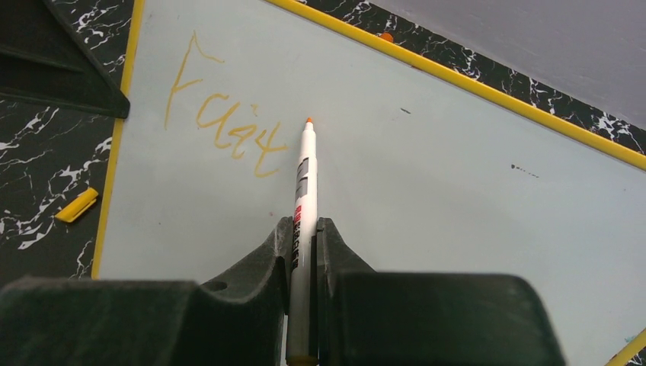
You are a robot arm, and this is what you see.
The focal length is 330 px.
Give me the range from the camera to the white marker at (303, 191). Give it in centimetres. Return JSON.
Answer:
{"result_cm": 15.2}
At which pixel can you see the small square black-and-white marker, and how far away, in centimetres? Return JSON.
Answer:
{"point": null, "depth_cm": null}
